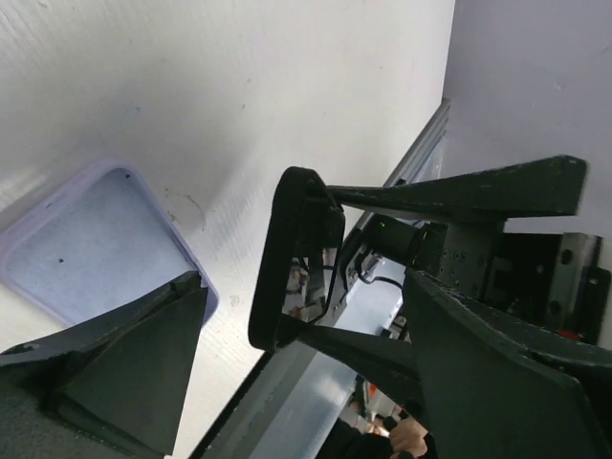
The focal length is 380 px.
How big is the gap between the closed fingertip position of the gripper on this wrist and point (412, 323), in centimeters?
4.4

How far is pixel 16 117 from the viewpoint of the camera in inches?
5.61

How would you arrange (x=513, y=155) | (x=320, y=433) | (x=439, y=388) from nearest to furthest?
(x=439, y=388)
(x=513, y=155)
(x=320, y=433)

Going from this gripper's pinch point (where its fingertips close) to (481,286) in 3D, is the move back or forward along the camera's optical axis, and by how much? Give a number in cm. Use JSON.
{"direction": "forward", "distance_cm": 3.5}

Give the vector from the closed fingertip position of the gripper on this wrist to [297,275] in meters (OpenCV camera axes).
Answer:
(-0.004, 0.000, 0.008)

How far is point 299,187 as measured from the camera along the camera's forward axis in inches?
5.73

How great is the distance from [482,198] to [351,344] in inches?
3.75

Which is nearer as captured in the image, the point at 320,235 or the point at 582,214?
the point at 320,235

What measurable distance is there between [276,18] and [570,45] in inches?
18.93

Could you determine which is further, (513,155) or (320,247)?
(513,155)

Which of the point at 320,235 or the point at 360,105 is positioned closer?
the point at 320,235

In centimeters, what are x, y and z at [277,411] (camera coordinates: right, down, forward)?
(-4.1, 25.4, 53.1)

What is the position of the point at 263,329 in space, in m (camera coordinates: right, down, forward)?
(-0.016, 0.037, 0.143)

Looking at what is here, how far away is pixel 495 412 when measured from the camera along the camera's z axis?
0.08m

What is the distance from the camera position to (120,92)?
0.17 meters

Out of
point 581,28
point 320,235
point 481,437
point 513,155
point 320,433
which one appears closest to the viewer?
point 481,437

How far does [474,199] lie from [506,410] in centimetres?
10.8

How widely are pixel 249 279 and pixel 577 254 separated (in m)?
0.25

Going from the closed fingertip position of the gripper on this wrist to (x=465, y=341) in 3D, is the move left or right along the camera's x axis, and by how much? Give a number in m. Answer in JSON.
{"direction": "right", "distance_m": 0.041}

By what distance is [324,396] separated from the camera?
0.73m

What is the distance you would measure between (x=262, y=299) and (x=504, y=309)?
120mm

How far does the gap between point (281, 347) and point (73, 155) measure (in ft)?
0.41

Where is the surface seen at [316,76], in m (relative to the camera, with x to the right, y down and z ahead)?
(0.008, -0.129, 0.308)

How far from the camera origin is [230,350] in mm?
352

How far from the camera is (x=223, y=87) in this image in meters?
0.23

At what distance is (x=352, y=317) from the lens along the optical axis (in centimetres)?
67.3

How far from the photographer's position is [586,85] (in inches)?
21.08
